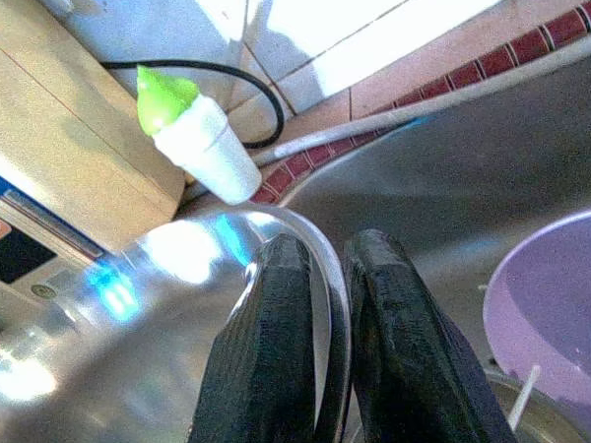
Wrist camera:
### Say which is more distant from the camera: the point at 69,146 or the point at 581,251.
Probably the point at 69,146.

### Need depth of the point at 135,191 from the camera.
It's 29 cm away.

### Guess how far the point at 448,82 is from the lens.
Approximately 26 cm.

### am i right that the point at 66,238 is further from camera than the point at 327,117
No

